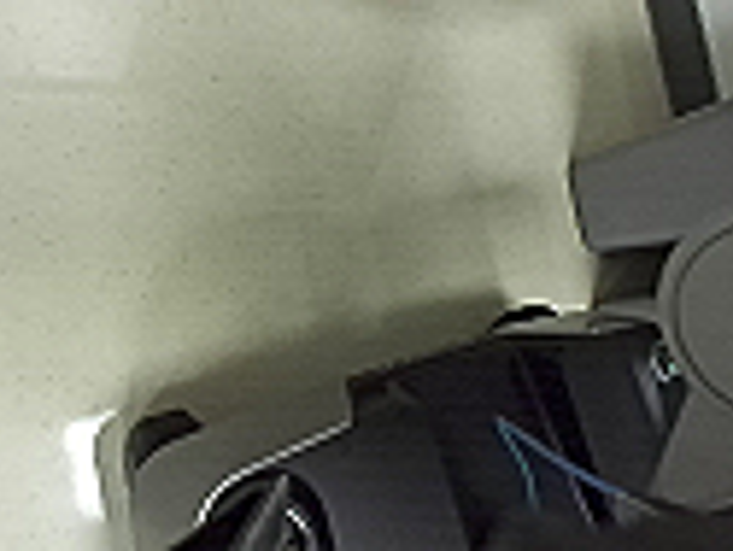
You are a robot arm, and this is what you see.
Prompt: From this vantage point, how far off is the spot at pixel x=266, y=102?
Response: 759mm

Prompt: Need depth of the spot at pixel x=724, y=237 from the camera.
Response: 301mm

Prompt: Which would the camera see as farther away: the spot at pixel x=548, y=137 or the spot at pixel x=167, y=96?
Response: the spot at pixel x=548, y=137

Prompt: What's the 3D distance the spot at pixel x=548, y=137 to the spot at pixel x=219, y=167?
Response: 696mm

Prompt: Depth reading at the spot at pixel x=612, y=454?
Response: 591mm

